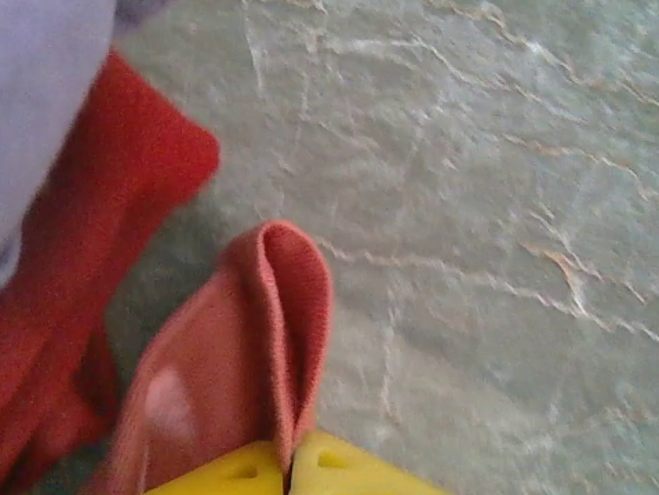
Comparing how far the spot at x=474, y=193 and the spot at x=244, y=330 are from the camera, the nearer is the spot at x=244, y=330.
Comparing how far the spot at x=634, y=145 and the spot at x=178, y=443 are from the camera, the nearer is the spot at x=178, y=443.
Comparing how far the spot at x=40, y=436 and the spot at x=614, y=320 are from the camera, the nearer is the spot at x=40, y=436.
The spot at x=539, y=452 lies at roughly 119 millimetres from the camera.
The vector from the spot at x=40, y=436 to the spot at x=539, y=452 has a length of 99 millimetres.
